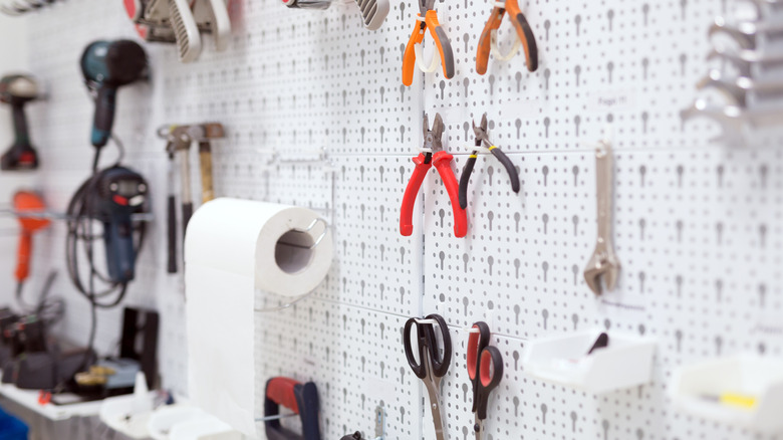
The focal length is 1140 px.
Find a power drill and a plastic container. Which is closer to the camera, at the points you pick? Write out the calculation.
Power drill: pixel (116, 216), depth ≈ 233.2 cm
Plastic container: pixel (593, 366), depth ≈ 141.6 cm
Comparison: 141.6 < 233.2
Closer: plastic container
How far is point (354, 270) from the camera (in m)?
1.882
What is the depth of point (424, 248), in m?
1.758
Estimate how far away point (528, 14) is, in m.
1.590
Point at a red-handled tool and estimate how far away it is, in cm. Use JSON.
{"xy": [443, 171], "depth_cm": 167.6}
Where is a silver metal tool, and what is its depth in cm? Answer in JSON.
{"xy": [604, 215], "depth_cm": 150.1}
